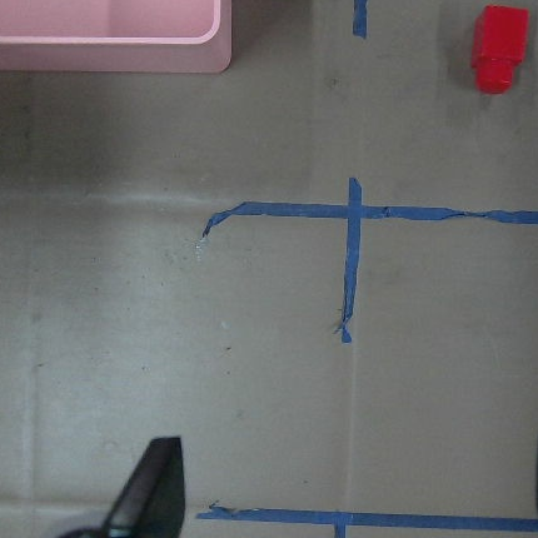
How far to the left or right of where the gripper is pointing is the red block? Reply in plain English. For the red block: 12.2 cm to the right.
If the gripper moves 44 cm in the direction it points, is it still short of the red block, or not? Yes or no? no
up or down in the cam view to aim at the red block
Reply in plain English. It's up.
